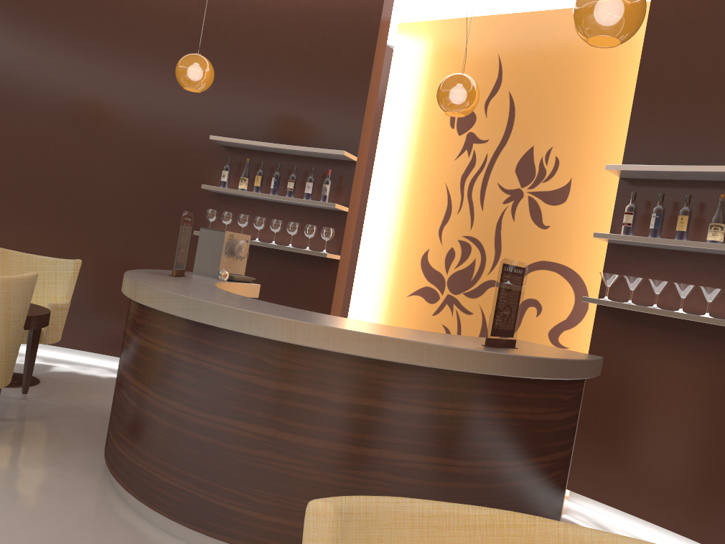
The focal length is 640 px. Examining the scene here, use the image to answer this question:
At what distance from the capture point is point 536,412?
2.97m

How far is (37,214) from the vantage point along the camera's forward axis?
238 inches

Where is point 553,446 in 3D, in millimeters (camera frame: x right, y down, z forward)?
(930, 853, 3106)

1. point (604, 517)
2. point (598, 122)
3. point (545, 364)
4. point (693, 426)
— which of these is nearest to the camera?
point (545, 364)

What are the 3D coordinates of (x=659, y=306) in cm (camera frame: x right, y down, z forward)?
(188, 22, 404)

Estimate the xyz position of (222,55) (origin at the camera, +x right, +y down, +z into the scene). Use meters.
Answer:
(-1.31, -2.02, 5.96)

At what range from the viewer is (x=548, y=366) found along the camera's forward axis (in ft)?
9.52

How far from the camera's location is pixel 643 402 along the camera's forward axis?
13.3 ft

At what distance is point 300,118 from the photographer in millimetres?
5754

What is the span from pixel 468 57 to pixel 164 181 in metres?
3.07

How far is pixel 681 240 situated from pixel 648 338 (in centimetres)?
66

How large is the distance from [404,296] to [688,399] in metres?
2.75

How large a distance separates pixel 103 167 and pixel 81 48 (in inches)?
45.0

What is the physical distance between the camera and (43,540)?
106 inches

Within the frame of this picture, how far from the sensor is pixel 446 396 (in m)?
2.73

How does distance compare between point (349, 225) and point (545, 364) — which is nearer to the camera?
point (545, 364)

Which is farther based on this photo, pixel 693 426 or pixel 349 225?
pixel 349 225

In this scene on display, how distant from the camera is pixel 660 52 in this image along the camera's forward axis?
4209 millimetres

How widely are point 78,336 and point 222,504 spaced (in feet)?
12.9

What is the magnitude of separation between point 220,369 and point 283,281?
2.96m

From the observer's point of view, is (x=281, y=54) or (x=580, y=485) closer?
(x=580, y=485)

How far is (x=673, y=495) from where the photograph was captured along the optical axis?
12.6ft

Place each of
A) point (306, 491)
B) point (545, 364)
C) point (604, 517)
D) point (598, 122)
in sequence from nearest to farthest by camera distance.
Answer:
1. point (306, 491)
2. point (545, 364)
3. point (604, 517)
4. point (598, 122)
